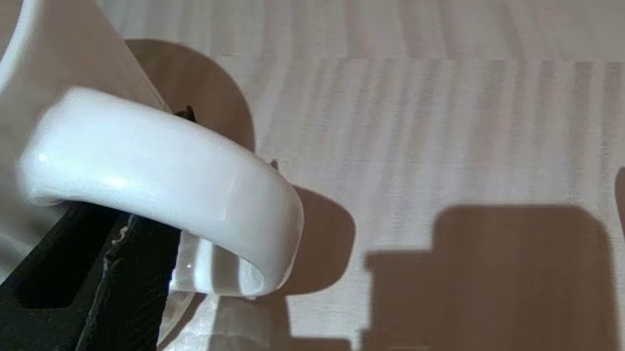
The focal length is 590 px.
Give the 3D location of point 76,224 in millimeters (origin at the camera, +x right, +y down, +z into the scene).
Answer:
(-33, 7, 89)

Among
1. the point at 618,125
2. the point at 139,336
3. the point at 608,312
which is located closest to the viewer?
the point at 139,336

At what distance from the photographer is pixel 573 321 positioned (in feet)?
0.479

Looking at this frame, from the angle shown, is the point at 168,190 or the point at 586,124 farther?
the point at 586,124

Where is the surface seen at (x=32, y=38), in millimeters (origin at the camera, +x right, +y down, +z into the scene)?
(-38, -19, 85)

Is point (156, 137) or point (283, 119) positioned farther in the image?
point (283, 119)

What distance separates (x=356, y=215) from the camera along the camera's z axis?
168 millimetres

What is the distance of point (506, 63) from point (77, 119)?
0.445 feet

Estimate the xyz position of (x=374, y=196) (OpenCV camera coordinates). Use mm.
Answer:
(18, 6, 170)

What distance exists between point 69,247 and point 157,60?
0.126 m

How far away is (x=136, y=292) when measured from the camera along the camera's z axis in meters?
0.086

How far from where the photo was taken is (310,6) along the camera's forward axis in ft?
0.663

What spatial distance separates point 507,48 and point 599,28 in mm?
32

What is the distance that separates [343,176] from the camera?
0.569ft

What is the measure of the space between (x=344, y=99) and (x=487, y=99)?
45 mm

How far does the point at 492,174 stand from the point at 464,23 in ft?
0.185

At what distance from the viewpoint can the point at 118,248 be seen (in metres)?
0.084

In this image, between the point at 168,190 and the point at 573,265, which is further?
the point at 573,265

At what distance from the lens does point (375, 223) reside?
16.6cm

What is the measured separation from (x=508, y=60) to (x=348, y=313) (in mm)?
95

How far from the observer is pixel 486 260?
0.514 ft

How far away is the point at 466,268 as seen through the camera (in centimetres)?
15.7

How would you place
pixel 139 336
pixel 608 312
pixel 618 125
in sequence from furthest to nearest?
pixel 618 125 > pixel 608 312 > pixel 139 336
